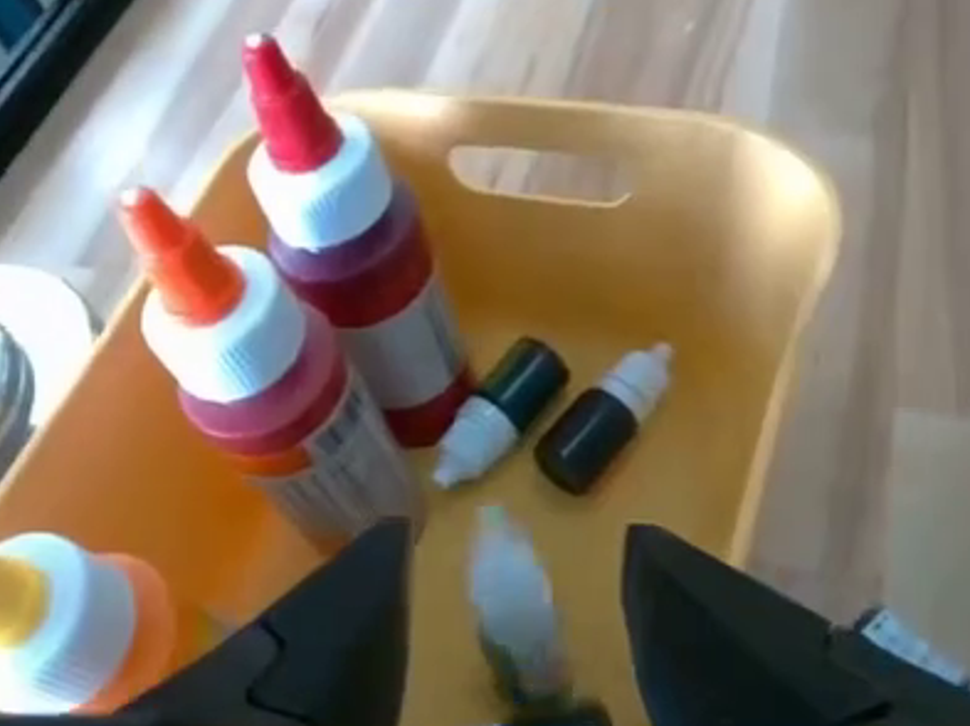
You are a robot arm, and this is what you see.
Do we move right or left to line up with the orange tray @ 781,208?
Answer:
Right
Tell me the along-axis distance from the gripper's tips to the orange tray @ 781,208. A rough figure will do.
Answer:
8 centimeters
Vertically, in the tool's frame, how far is it from the tool tip's line to the orange tray @ 781,208? A rough figure will do.
Answer:
Up by 4 centimeters
